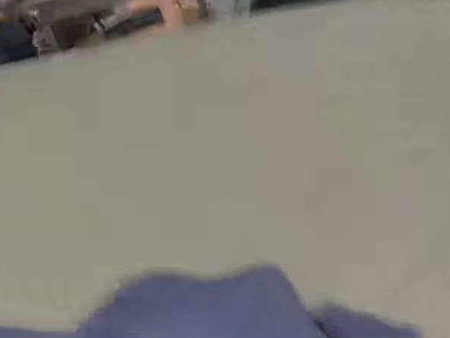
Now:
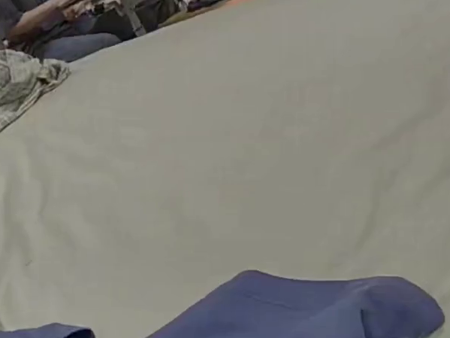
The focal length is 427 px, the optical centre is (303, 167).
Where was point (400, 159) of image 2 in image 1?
[217, 197]
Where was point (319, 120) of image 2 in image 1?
[167, 159]
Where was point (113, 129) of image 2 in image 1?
[5, 145]
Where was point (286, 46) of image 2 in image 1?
[165, 87]
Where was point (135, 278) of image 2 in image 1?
out of view
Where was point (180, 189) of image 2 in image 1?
[46, 205]
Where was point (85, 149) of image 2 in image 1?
out of view
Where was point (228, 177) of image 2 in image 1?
[84, 199]
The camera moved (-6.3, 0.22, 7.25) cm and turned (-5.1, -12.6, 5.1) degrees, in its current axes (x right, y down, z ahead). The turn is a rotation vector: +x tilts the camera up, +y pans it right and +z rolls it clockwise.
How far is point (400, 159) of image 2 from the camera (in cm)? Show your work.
Same point in image 1: (217, 197)
Lens distortion: small
Corrected for the turn = (217, 197) rotated by (5.1, 12.6, -5.1) degrees = (313, 162)
Disparity in x = 313 − 400 = -87 px
Pixels from centre = 313 − 303 = 10 px
Depth = (focal length × move right − pixels from centre × move ahead) ÷ disparity = (427 × (-6.3) − 10 × 7.25) ÷ (-87) = (-2690.1 − 72.5) ÷ (-87) = -2762.6 ÷ (-87) = 31.8 cm
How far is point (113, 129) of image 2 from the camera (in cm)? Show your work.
Same point in image 1: (5, 145)
Lens distortion: too large to triangulate
Estimated depth ≈ 56.5 cm
